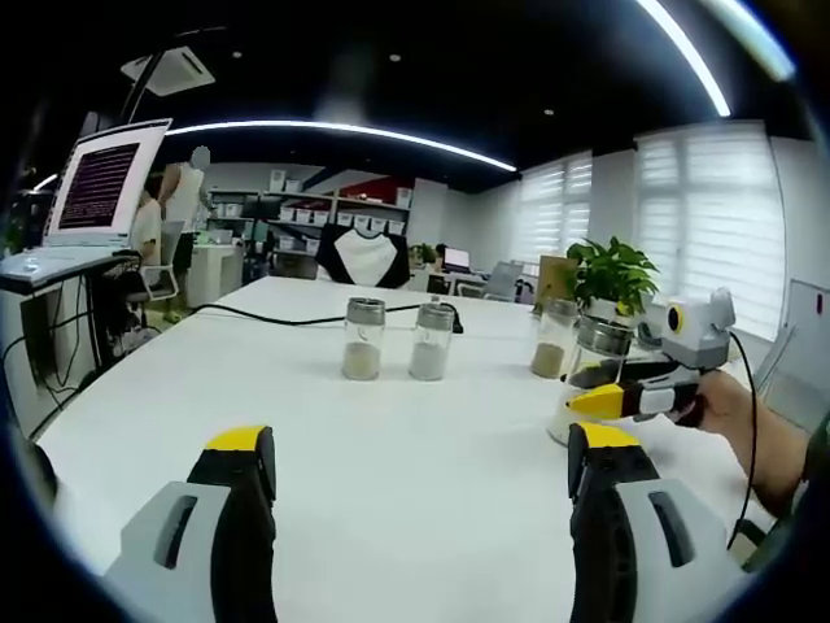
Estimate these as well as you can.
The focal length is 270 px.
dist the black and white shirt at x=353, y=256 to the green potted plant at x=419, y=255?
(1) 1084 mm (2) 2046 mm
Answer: 2
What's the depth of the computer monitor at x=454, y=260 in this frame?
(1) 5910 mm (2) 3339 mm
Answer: 2
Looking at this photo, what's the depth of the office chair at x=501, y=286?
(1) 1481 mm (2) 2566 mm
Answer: 2
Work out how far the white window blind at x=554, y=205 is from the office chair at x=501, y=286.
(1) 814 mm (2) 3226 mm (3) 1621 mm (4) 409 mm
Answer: 3
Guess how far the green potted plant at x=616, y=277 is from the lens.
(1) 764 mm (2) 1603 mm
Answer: 1
